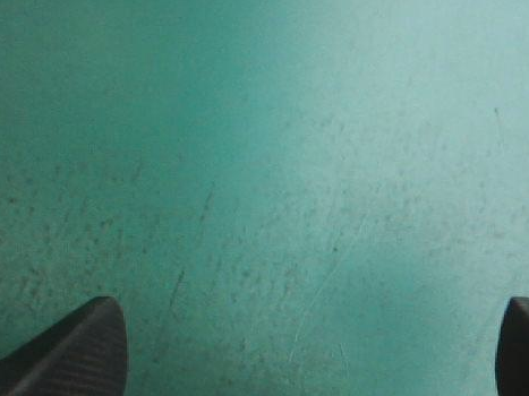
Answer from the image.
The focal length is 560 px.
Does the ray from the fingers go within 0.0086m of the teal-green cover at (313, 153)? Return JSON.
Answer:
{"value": false}
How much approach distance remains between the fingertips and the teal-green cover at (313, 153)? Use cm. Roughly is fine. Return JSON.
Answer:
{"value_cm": 21}
